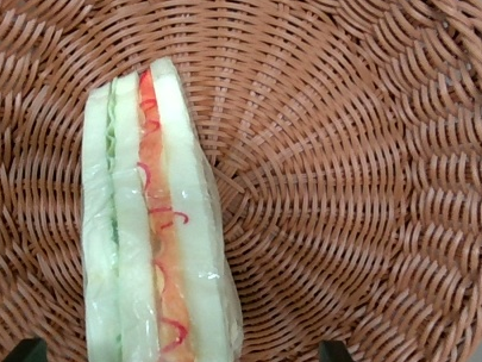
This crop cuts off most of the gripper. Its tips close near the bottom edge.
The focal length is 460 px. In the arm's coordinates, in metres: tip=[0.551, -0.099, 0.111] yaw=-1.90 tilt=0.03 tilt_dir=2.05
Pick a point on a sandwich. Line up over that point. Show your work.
Sandwich: pixel (154, 266)
Spot straight below the gripper: (186, 346)
Gap right in the picture ~ -0.012 m
Gap up in the picture ~ 0.026 m
Picture right, in the arm's axes = (cos(yaw), sin(yaw)) = (cos(-1.90), sin(-1.90)) = (-0.323, -0.946)
Picture up, in the arm's axes = (-sin(yaw), cos(yaw)) = (0.946, -0.323)
Move = gap right * picture right + gap up * picture up = -0.012 * (-0.323, -0.946) + 0.026 * (0.946, -0.323) = (0.028, 0.003) m
New position = tip + move = (0.551, -0.099) + (0.028, 0.003) = (0.579, -0.096) m
Length of the move = sqrt(0.028**2 + 0.003**2) = 0.028 m
Lined up before the move (within 0.02 m)? 0.028 >= 0.02, so no
